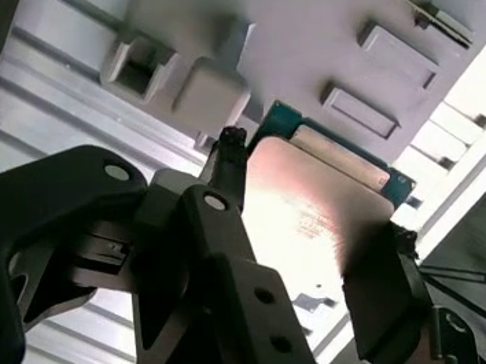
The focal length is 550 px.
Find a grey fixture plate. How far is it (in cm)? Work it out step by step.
Position in the image: (313, 0)
Endpoints: (133, 3), (481, 48)
Span in the image = √((481 − 133)² + (48 − 3)²) = 351 px
Actual span ≈ 23.6 cm
Depth = focal length × actual span ÷ span in the image = 550 × 23.6 ÷ 351 = 37.0 cm
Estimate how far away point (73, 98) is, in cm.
39.9
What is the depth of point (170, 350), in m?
0.094
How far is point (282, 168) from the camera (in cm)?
14.0
